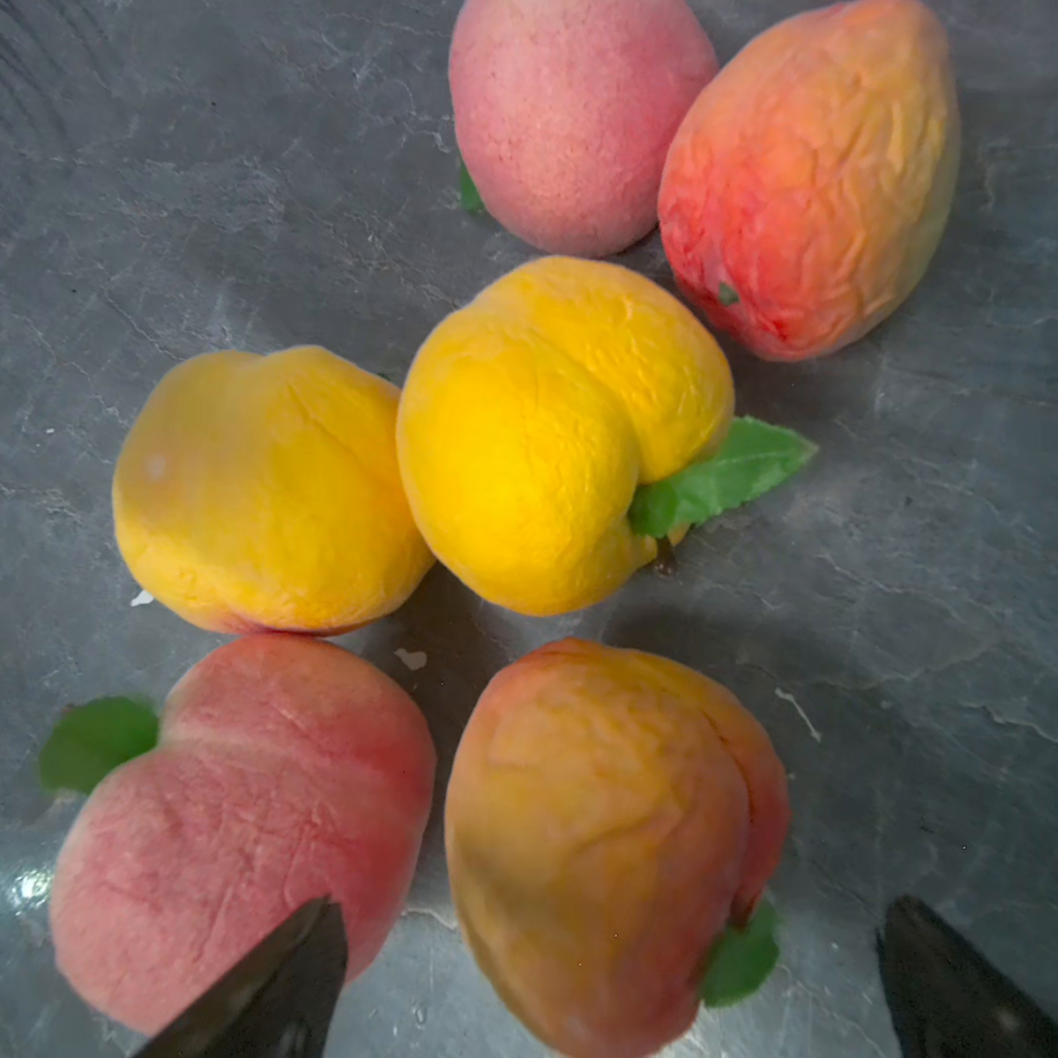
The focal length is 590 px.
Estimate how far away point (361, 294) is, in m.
0.23
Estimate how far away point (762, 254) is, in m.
0.13
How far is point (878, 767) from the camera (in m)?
0.15
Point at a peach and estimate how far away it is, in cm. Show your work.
Position in the image: (275, 806)
Endpoints: (119, 767), (388, 931)
Span in the image = sqrt((388 - 119)^2 + (931 - 767)^2) = 315 px
True span ≈ 6.3 cm
Depth = focal length * true span / span in the image = 590 * 6.3 / 315 = 11.8 cm
